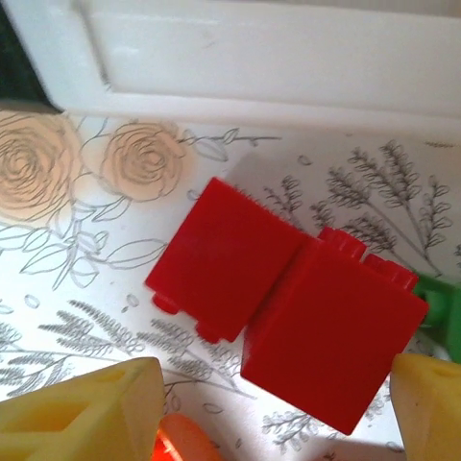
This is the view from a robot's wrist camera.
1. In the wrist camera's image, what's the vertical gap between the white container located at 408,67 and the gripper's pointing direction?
up: 6.9cm
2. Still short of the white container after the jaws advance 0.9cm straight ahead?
yes
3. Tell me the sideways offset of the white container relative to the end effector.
right: 2.9cm
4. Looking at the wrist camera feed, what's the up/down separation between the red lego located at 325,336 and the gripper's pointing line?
up: 1.0cm
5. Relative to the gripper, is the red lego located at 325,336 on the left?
no
